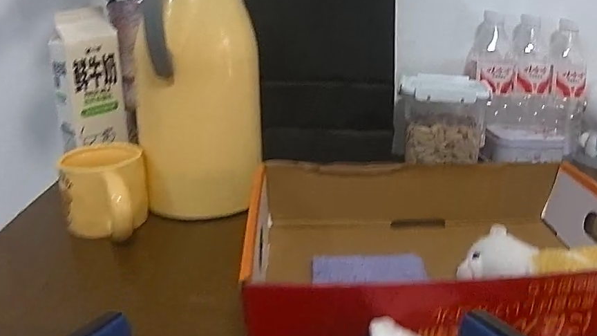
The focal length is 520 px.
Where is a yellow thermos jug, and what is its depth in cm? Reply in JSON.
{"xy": [197, 43], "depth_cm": 50.0}
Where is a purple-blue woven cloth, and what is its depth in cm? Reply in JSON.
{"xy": [381, 267], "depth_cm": 44.0}
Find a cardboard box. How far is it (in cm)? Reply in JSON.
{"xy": [305, 211], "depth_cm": 53.0}
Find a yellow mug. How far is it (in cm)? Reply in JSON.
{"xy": [101, 180], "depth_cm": 48.7}
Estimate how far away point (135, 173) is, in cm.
52.4
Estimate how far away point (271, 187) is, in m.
0.520
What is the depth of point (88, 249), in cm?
49.3
